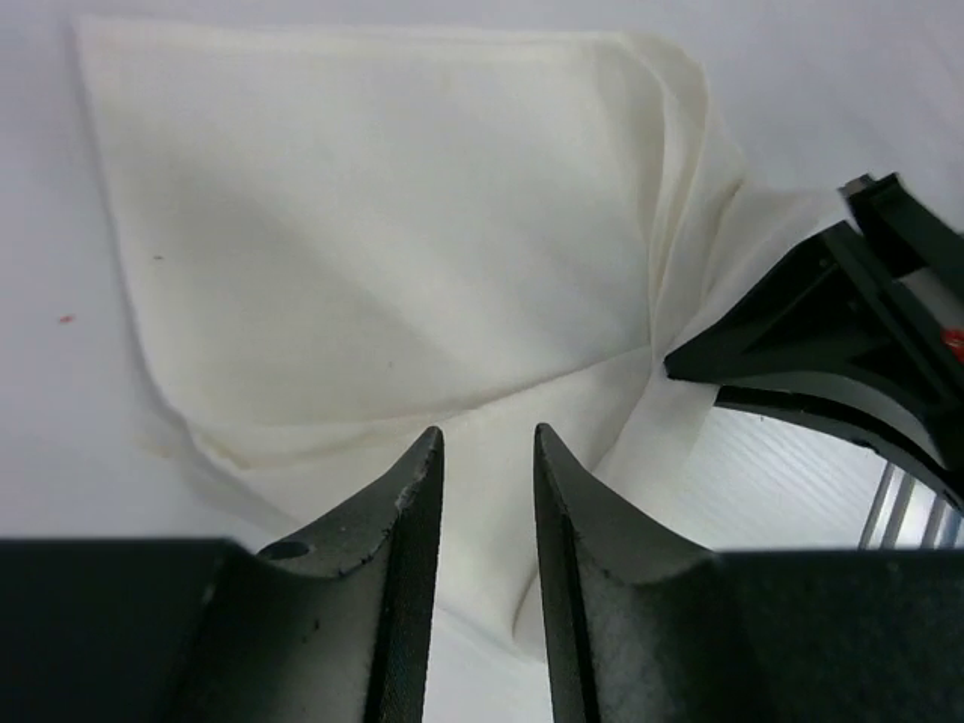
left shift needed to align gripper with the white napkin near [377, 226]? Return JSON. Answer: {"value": true}
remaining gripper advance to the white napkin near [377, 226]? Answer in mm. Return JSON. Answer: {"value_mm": 94}
